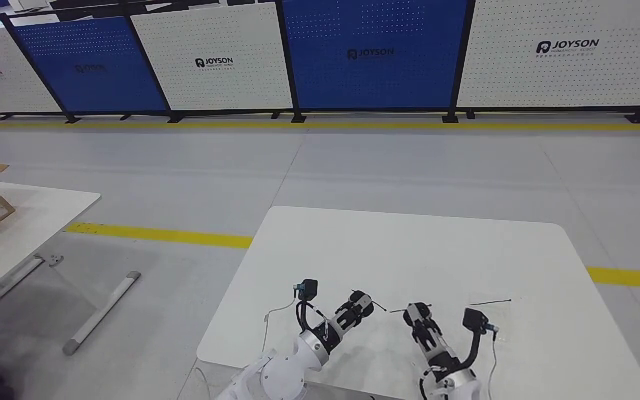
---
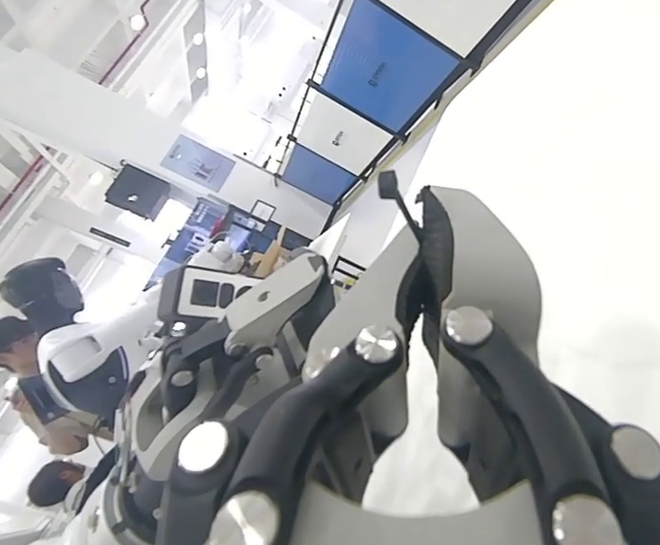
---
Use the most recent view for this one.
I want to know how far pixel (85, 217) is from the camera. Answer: Close to 7.08 m.
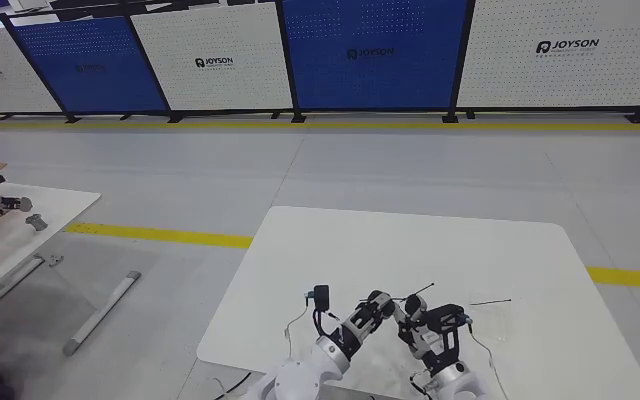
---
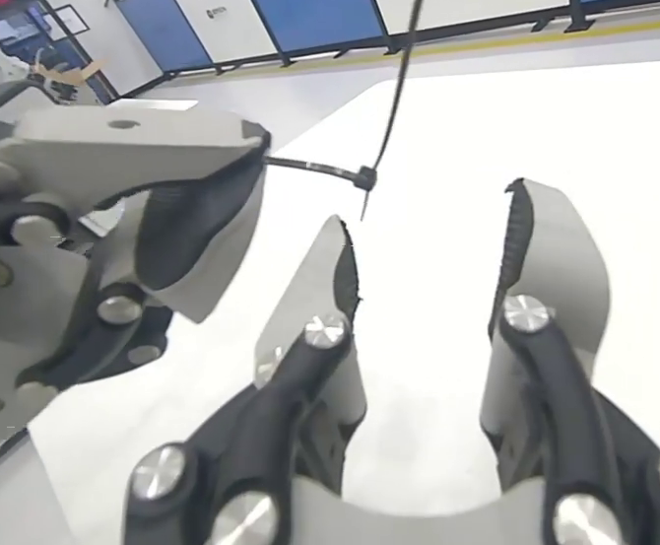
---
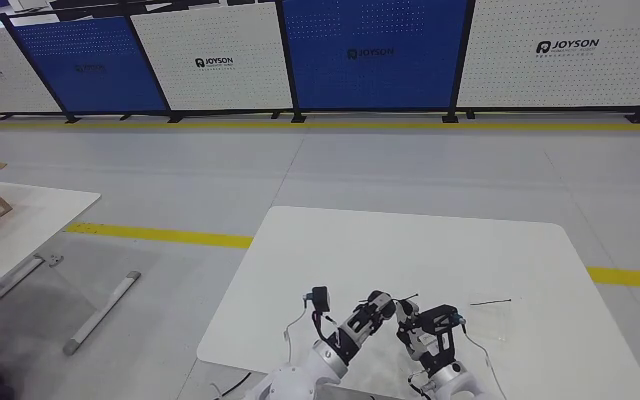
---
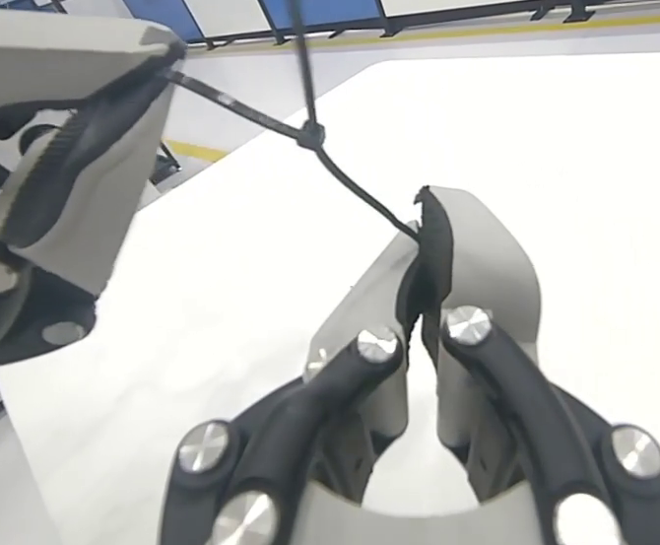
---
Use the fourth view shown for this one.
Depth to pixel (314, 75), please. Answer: 3.10 m, roughly.
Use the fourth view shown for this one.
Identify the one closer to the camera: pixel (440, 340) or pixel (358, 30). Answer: The nearer one is pixel (440, 340).
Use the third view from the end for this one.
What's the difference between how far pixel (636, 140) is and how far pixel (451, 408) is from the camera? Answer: My estimate is 0.07 m.
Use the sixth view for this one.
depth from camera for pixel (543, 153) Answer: 0.32 m.
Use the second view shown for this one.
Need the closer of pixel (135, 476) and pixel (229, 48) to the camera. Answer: That would be pixel (135, 476).
